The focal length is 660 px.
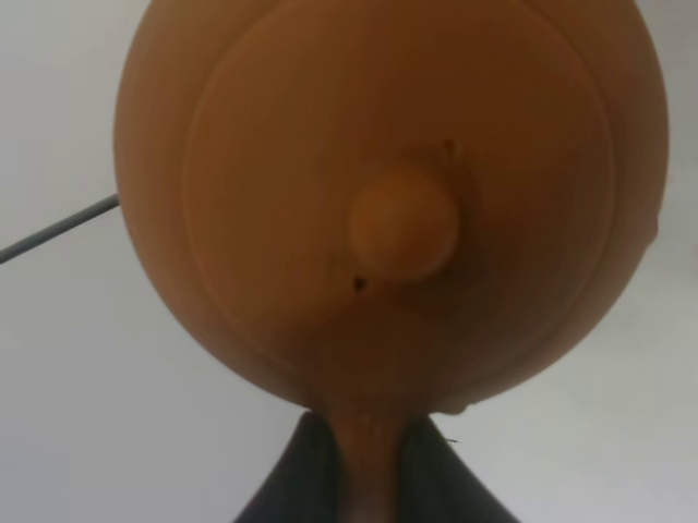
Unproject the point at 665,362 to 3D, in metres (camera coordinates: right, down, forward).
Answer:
(0.100, 0.032, 0.210)

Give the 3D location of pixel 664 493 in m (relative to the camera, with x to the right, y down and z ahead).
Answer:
(0.117, 0.086, 0.247)

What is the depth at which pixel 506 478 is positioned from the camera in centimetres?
31.7

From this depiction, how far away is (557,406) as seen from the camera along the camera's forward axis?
0.265 m

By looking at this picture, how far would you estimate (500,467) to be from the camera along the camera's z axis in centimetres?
31.6

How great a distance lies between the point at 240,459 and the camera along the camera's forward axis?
0.976ft

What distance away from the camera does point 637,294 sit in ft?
0.661

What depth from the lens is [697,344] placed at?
198mm

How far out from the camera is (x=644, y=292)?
7.83 inches

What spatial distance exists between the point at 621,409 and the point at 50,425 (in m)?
0.228

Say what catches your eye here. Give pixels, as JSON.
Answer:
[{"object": "brown teapot", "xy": [394, 197]}]

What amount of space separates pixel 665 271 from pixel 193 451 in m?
0.207

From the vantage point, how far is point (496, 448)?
1.011 feet
